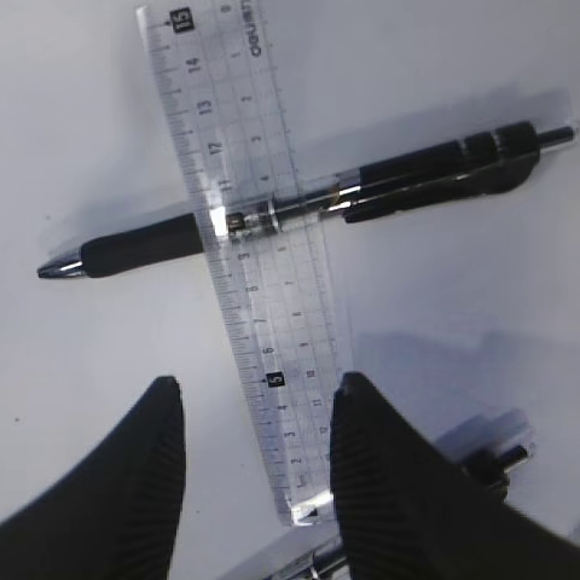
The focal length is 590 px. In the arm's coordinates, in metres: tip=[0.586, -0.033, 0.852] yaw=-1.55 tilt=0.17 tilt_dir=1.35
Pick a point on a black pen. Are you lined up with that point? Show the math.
Black pen: pixel (295, 213)
Where the gripper would land: (280, 294)
Error right in the image: about 0.003 m
Error up in the image: about 0.024 m
Image right, in the arm's axes = (cos(yaw), sin(yaw)) = (cos(-1.55), sin(-1.55)) = (0.021, -1.000)
Image up, in the arm's axes = (-sin(yaw), cos(yaw)) = (1.000, 0.021)
Move = error right * image right + error up * image up = 0.003 * (0.021, -1.000) + 0.024 * (1.000, 0.021) = (0.024, -0.002) m
New position = tip + move = (0.586, -0.033) + (0.024, -0.002) = (0.610, -0.035) m
Distance to move = sqrt(0.024^2 + (-0.002)^2) = 0.024 m
Lined up (within 0.02 m)? 0.024 >= 0.02, so no
